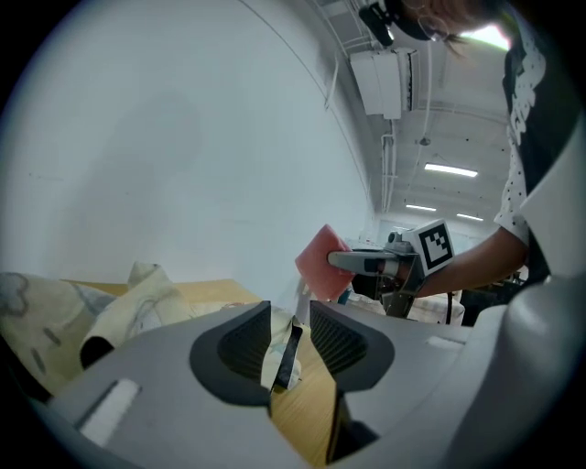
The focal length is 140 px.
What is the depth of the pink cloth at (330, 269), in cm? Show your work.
Physical span ≈ 9.8 cm
Endpoints: (307, 244), (346, 287)
Span in the image = √((346 - 307)² + (287 - 244)²) = 58 px
Depth = focal length · physical span / span in the image = 140 · 9.8 / 58 = 23.7 cm
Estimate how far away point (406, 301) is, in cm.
15.8
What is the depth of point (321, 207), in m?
1.040
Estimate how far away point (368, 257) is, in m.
0.183
